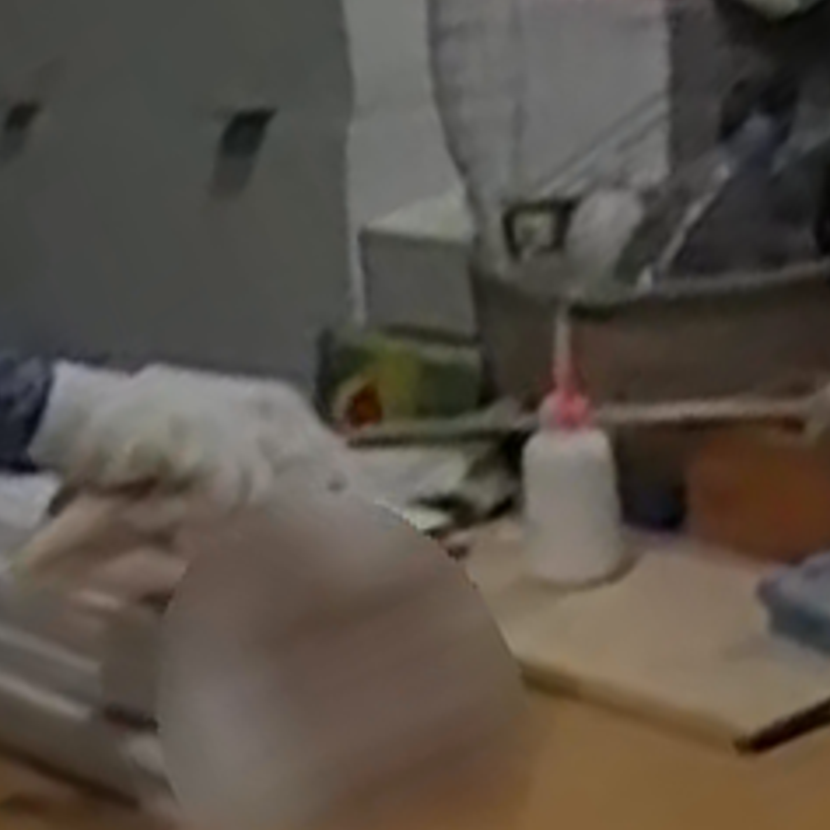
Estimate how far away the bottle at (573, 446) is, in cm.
158.6
